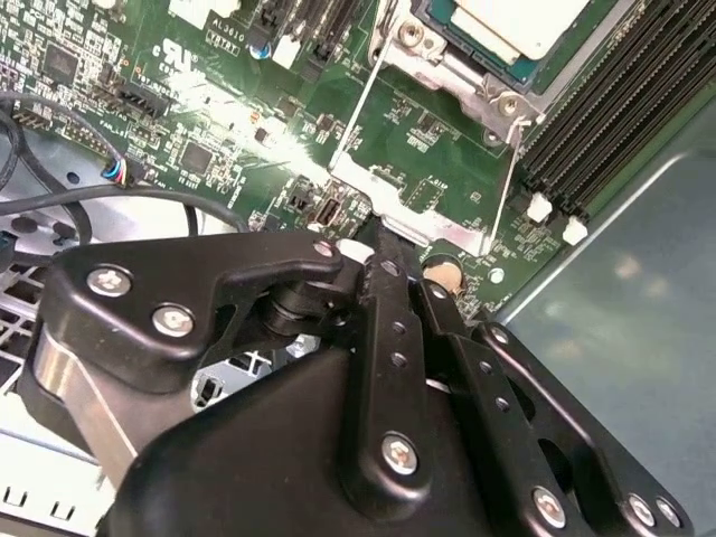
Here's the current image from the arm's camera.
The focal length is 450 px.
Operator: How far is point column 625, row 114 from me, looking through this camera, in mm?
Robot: roughly 173 mm
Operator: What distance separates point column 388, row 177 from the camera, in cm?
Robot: roughly 19.1 cm
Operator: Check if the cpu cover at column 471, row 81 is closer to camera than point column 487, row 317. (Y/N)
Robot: Y
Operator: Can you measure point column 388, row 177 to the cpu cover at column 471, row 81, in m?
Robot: roughly 0.050 m
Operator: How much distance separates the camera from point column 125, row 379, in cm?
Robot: roughly 6.5 cm
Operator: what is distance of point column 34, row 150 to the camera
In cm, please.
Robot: roughly 19.6 cm
